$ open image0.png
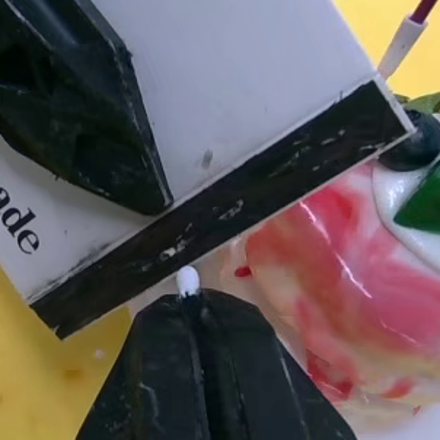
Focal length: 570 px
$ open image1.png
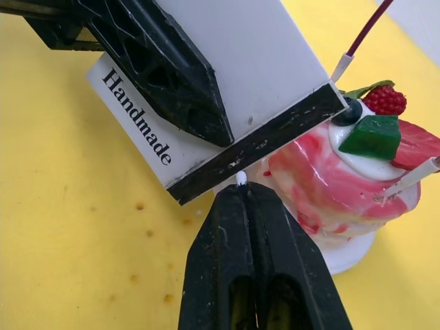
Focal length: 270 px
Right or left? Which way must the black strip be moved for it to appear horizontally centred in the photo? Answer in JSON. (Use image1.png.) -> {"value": "left"}
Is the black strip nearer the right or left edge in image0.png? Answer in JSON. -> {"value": "right"}
